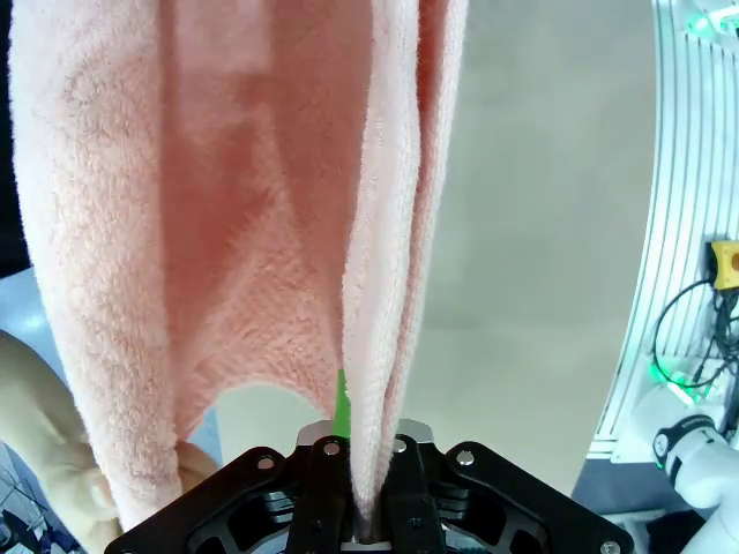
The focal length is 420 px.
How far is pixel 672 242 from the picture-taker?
0.588m

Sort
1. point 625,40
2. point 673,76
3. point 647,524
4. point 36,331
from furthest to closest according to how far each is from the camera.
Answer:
point 36,331, point 647,524, point 673,76, point 625,40

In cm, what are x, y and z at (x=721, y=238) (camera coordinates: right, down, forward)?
(64.4, -8.3, 56.8)

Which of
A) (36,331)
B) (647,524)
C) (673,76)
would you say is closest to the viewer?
(673,76)

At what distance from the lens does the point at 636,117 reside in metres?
0.428

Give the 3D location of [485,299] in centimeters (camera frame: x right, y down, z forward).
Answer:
(14.9, 2.0, 52.1)

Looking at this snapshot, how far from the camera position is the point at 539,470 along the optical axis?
576 millimetres

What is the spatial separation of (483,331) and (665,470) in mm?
424

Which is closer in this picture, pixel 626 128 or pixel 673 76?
pixel 626 128

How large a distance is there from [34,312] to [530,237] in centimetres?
244.3

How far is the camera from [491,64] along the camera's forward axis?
44.4 cm

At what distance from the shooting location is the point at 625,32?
400 millimetres

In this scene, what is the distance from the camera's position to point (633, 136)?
0.436m

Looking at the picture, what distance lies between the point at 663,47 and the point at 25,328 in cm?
290.8

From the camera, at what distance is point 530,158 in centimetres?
46.7

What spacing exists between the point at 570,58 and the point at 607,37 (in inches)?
2.65

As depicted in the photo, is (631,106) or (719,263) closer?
(631,106)

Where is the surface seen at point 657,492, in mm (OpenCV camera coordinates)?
(1490, 1076, 1599)

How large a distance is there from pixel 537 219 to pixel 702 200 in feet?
1.283

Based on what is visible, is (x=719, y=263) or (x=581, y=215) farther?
(x=719, y=263)

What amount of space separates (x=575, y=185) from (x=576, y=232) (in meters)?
0.060

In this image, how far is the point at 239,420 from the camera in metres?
0.630

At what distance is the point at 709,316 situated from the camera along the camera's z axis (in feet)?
1.987
